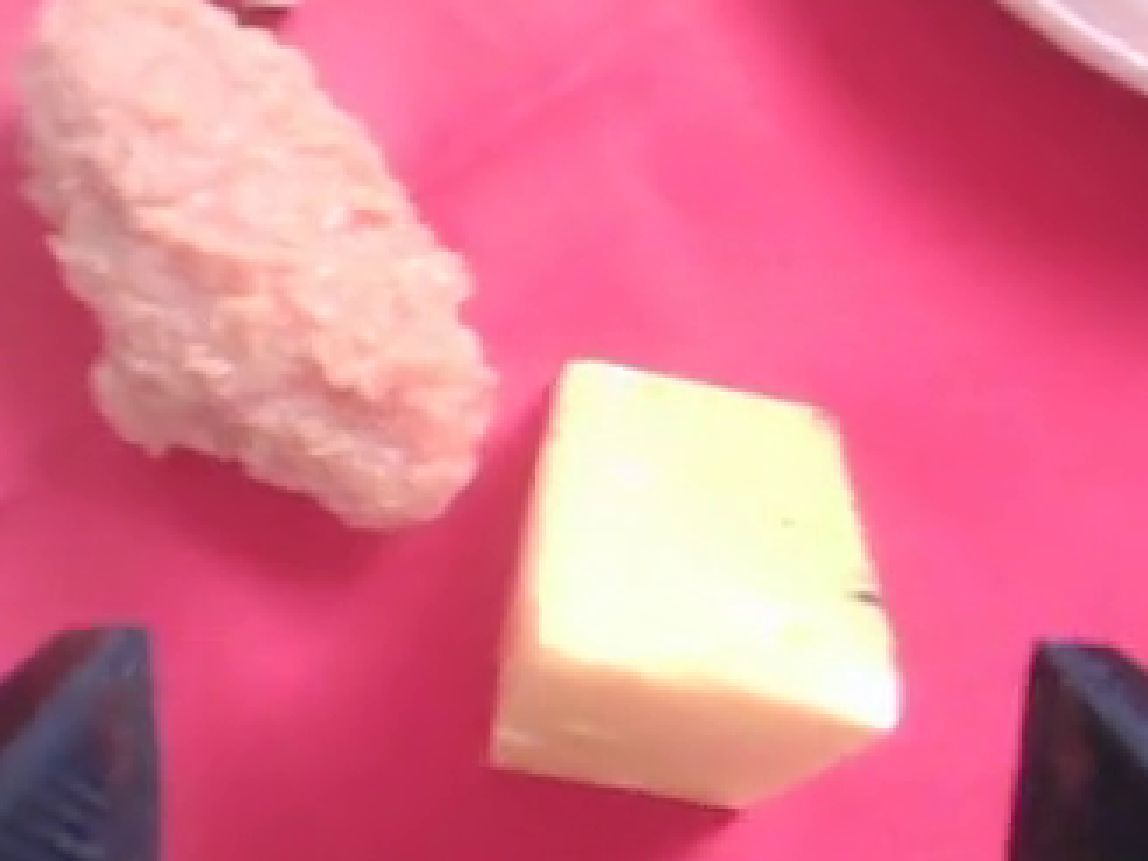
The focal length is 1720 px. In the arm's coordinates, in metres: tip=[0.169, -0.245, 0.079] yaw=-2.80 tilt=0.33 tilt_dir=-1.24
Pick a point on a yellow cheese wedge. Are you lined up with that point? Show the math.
Yellow cheese wedge: pixel (701, 656)
Where the gripper would land: (607, 648)
Offset right in the image ≈ 0.008 m
Offset up in the image ≈ -0.001 m
Image right, in the arm's axes = (cos(yaw), sin(yaw)) = (cos(-2.80), sin(-2.80)) = (-0.942, -0.335)
Image up, in the arm's axes = (-sin(yaw), cos(yaw)) = (0.335, -0.942)
Move = offset right × image right + offset up × image up = 0.008 × (-0.942, -0.335) + (-0.001) × (0.335, -0.942) = (-0.008, -0.002) m
Target = tip + move = (0.169, -0.245) + (-0.008, -0.002) = (0.161, -0.247) m
Distance to move = √((-0.008)² + (-0.002)²) = 0.008 m
Lined up (within 0.02 m)? 0.008 < 0.02, so yes
